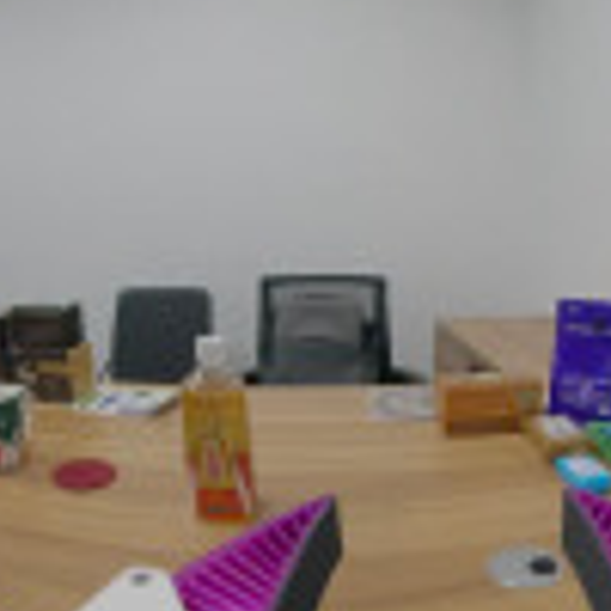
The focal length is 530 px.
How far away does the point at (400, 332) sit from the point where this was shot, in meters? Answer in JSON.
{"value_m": 2.055}

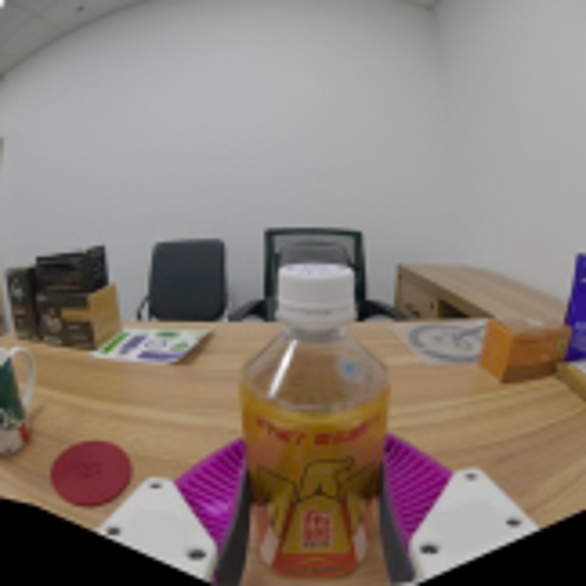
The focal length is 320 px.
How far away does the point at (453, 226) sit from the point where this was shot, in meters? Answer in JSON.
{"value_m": 1.596}

